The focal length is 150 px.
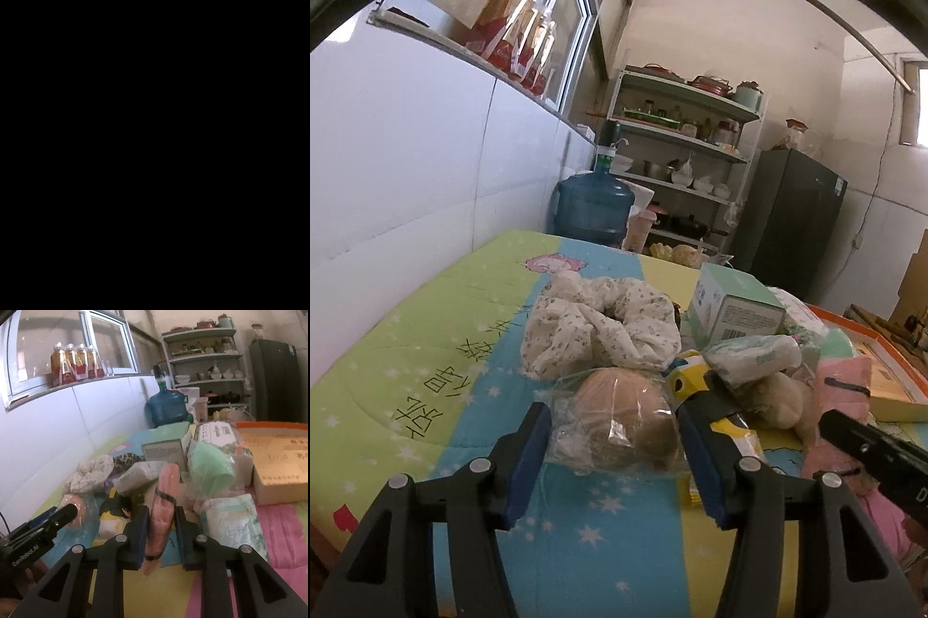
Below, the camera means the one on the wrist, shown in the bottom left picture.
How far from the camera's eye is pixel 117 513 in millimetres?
162

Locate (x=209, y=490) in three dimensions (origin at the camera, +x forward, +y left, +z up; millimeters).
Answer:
(131, -53, -25)

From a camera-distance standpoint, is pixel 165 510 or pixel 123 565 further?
pixel 165 510

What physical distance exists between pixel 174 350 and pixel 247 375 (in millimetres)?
1072

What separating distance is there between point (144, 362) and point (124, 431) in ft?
4.431

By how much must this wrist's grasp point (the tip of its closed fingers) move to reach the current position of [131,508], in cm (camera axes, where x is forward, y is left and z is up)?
(5.2, 3.8, -1.3)

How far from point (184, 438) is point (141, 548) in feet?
0.545

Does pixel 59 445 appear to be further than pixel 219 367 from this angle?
No

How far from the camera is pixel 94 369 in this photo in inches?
19.18

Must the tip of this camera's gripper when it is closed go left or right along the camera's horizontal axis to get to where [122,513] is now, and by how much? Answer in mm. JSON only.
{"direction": "left", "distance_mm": 47}

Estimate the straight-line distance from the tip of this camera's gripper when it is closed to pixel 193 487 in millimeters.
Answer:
41

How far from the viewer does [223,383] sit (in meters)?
1.657

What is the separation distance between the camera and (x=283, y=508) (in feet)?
0.386

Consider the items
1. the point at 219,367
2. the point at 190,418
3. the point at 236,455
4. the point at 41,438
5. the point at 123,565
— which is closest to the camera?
the point at 123,565

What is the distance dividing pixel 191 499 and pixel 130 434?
435mm

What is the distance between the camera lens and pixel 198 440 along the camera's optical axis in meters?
0.204

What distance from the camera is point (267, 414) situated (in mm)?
1298

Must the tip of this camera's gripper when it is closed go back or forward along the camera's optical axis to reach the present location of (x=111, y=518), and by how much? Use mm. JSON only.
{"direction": "forward", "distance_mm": 31}

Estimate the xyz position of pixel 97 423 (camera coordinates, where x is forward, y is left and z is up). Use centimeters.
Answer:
(53.7, 22.4, 16.4)

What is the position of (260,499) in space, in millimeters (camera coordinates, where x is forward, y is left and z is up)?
(133, -124, -40)

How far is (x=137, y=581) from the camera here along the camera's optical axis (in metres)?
0.109

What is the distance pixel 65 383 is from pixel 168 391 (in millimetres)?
700

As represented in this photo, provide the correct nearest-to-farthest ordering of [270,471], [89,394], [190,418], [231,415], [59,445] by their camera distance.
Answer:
[270,471] < [59,445] < [89,394] < [231,415] < [190,418]

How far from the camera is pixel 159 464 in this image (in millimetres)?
182

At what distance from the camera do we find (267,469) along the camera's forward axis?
17.9 centimetres

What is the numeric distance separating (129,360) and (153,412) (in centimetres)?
53.1
